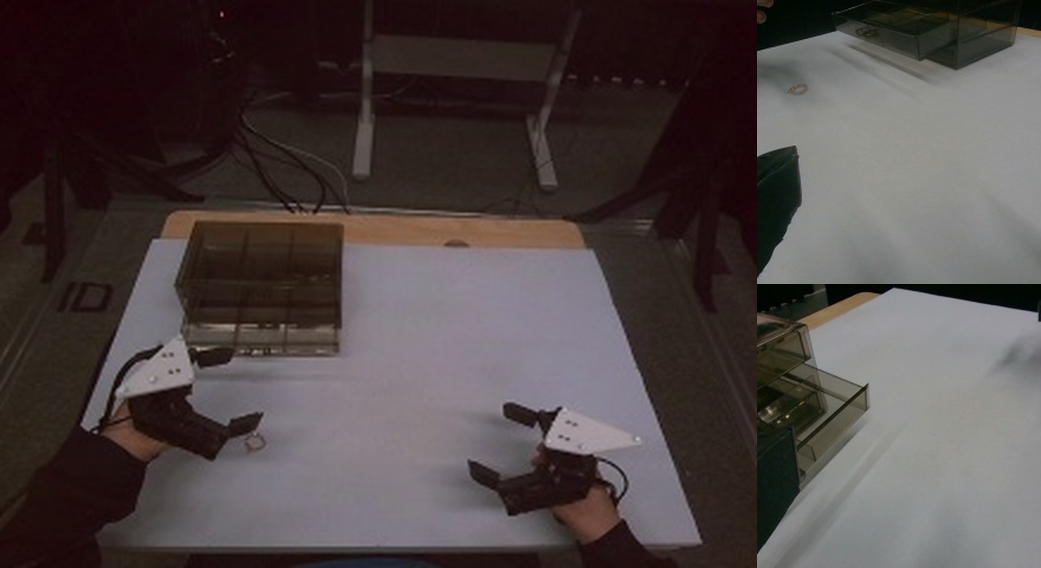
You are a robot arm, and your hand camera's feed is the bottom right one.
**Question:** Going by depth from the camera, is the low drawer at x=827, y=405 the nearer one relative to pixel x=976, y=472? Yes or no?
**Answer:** No

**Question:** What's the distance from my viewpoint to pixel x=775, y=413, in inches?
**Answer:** Around 9.4 in.

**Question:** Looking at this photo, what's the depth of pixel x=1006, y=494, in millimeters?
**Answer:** Around 226 mm.

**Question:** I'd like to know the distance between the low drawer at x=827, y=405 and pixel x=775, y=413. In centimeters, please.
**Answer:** I get 7.4 cm.

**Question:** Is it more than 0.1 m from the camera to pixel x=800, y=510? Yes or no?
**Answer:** Yes

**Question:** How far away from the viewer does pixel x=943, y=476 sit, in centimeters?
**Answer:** About 24.0 cm.

